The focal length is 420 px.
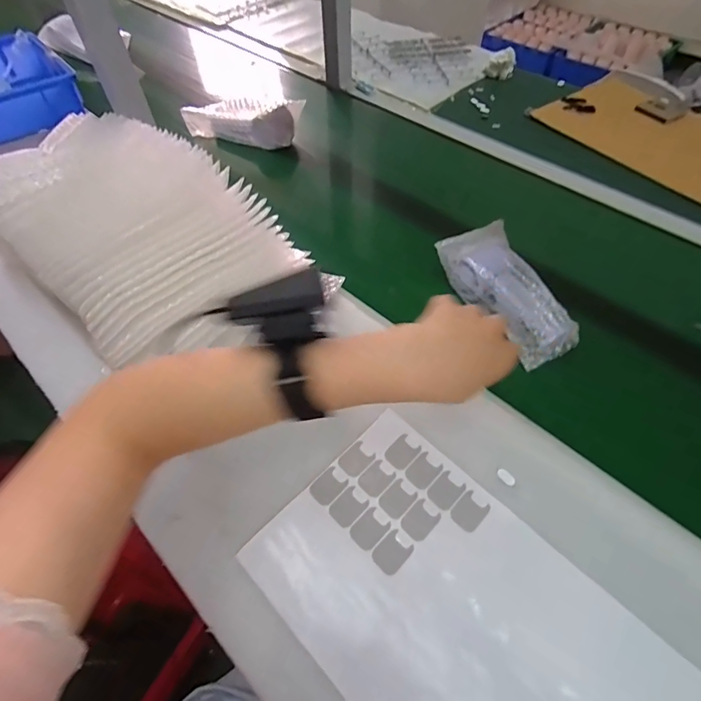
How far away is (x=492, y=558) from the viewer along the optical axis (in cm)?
35.2

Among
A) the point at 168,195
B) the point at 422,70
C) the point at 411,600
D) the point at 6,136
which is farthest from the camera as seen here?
the point at 422,70

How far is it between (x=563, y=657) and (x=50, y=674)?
329 mm

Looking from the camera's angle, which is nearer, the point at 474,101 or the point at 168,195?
the point at 168,195

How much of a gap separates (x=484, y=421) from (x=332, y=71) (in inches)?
30.91

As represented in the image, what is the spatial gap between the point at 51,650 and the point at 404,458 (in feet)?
0.96

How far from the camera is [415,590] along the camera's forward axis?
1.122 ft

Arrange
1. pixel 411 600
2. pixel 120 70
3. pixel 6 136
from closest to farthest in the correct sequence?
pixel 411 600, pixel 120 70, pixel 6 136

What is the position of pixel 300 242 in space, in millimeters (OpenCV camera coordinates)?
(-139, -297, 1157)

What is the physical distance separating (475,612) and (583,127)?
819 mm

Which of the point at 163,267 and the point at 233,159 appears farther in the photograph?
the point at 233,159

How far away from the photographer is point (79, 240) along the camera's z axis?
0.41 m

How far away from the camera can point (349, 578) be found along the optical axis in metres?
0.35

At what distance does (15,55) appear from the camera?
2.890ft

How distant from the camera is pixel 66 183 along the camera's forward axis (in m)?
0.46

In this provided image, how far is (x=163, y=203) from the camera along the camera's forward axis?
44.1 cm

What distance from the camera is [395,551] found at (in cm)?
35.9

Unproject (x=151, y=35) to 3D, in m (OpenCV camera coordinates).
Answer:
(-0.680, -1.078, 1.437)

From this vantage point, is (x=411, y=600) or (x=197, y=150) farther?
(x=197, y=150)

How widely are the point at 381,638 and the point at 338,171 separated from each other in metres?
1.00

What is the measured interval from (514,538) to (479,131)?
0.72 meters

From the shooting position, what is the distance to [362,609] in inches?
13.18

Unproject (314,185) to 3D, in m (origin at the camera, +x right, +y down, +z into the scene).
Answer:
(-0.092, -0.425, 1.082)
